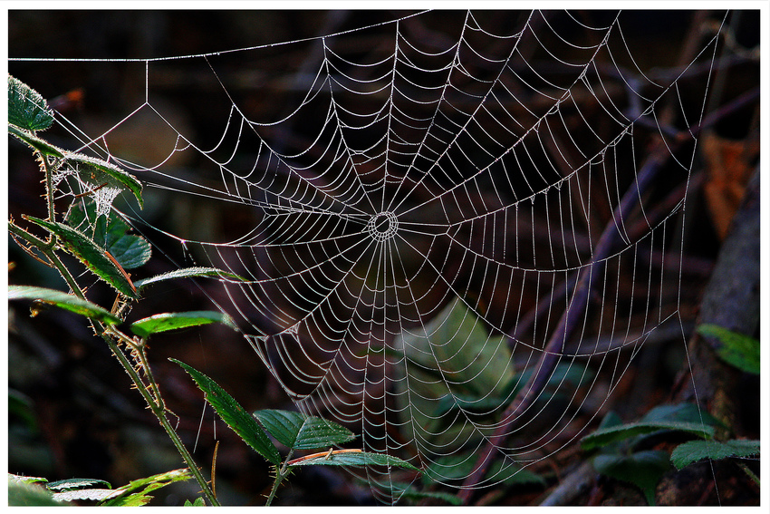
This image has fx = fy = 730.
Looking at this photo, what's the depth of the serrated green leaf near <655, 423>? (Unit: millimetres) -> Roughly 357 millimetres from the viewpoint.
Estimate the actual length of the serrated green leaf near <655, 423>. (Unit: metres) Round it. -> Around 0.07 metres, longest side.
